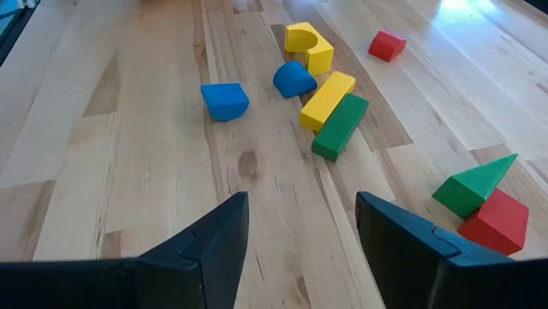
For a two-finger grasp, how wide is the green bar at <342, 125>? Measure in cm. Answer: approx. 2.5 centimetres
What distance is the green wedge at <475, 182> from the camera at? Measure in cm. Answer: approx. 19.6 centimetres
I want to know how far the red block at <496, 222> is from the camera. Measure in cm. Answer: approx. 18.3 centimetres
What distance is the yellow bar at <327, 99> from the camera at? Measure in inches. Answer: approx. 10.5 inches
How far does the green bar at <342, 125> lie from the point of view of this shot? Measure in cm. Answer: approx. 24.8 centimetres
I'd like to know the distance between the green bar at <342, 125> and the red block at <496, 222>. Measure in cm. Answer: approx. 13.1 centimetres
